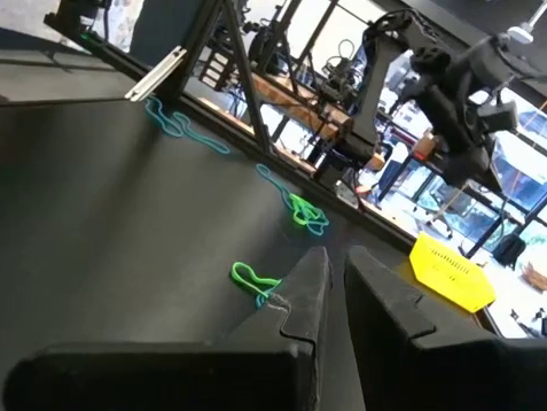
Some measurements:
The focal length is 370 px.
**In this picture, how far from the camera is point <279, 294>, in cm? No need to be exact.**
7 centimetres from the camera.

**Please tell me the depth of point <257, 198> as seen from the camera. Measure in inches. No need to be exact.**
Close to 23 inches.

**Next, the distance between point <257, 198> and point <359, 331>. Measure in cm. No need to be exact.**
~50 centimetres

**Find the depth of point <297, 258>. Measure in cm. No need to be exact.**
48 centimetres.

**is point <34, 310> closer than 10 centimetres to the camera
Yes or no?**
No

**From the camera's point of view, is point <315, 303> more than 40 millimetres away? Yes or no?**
Yes

